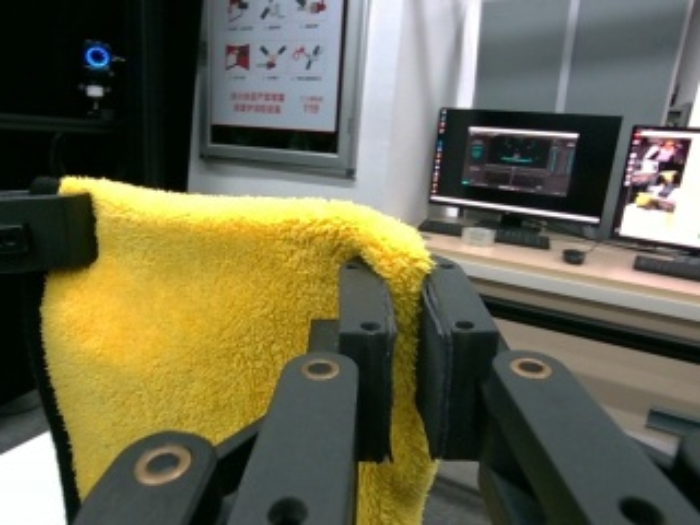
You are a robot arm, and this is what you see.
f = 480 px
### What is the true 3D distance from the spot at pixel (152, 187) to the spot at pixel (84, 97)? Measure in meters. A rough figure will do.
0.33 m

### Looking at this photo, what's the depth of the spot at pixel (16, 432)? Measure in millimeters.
1617 mm

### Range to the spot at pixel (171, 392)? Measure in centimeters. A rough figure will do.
14 cm

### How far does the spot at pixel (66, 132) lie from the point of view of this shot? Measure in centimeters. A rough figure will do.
140 cm

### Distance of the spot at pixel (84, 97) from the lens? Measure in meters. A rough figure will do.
1.45 m

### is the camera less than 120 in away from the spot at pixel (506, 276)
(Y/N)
Y

